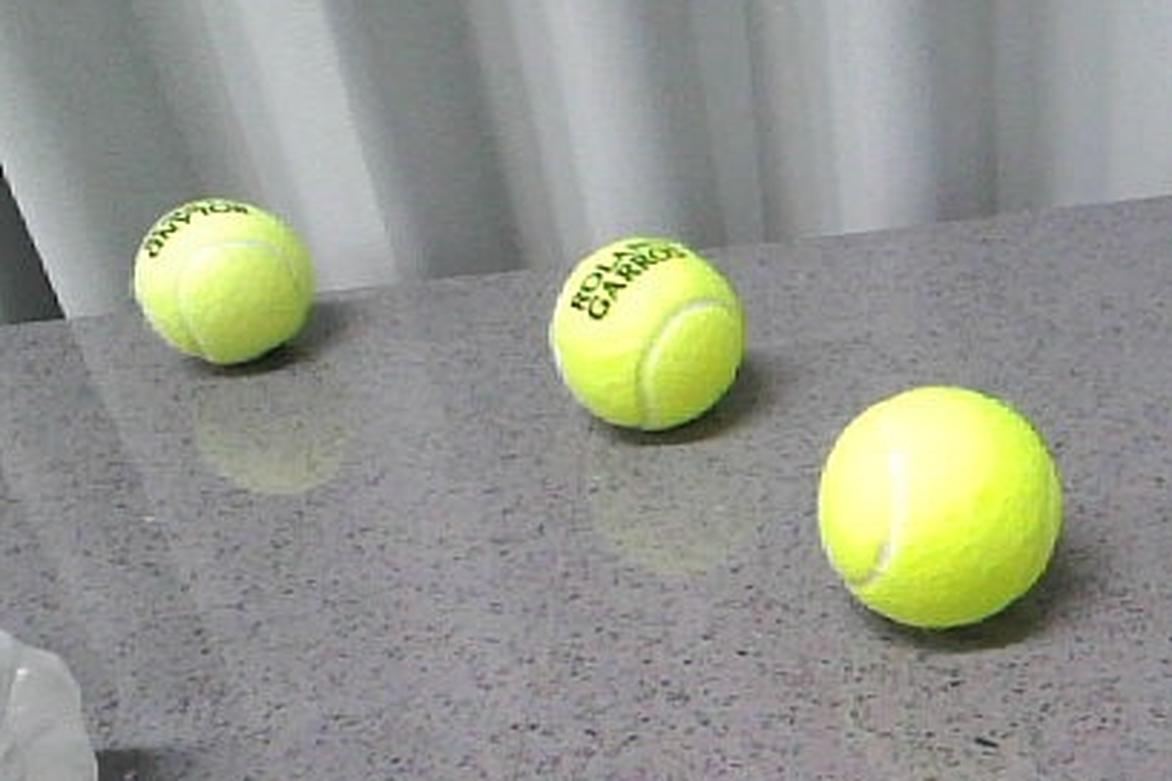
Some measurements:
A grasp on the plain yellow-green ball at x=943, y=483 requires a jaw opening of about 7cm.
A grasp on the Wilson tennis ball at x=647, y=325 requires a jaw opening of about 7cm.
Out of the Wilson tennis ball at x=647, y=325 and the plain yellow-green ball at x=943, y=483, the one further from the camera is the Wilson tennis ball.
